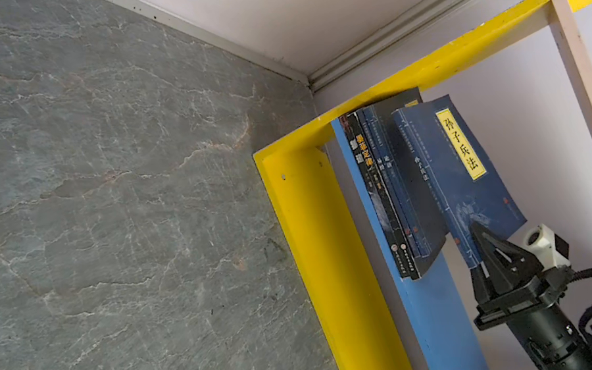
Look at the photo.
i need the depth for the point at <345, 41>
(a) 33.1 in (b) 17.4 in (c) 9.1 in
(a) 33.1 in
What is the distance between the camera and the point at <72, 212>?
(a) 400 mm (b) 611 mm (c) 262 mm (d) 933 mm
(a) 400 mm
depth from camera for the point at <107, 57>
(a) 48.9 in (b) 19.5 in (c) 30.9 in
(b) 19.5 in
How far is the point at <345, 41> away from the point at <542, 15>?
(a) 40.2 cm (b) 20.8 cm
(a) 40.2 cm
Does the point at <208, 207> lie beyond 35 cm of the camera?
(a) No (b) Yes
(b) Yes
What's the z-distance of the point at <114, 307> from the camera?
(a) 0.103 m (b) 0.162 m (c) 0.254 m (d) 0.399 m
(d) 0.399 m
